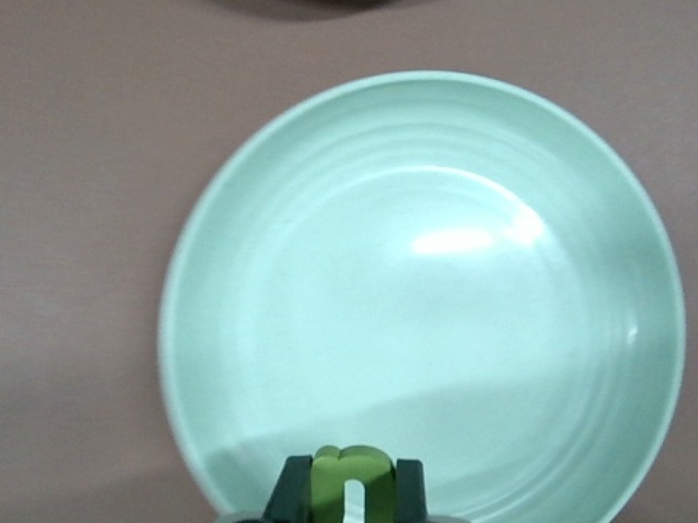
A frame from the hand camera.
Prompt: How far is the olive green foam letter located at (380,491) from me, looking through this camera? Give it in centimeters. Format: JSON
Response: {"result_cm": 13.9}

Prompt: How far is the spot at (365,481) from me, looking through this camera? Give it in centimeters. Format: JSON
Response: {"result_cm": 13.9}

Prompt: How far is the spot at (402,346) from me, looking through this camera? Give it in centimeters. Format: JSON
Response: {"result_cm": 22.7}

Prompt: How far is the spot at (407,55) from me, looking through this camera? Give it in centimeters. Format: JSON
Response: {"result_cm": 23.7}

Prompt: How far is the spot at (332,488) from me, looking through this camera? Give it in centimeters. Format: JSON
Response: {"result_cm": 14.0}

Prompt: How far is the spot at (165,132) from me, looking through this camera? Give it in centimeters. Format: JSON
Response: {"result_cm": 22.9}

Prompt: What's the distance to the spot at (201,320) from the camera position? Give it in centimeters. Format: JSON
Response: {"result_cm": 20.7}

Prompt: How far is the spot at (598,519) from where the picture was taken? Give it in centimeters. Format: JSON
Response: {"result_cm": 21.4}

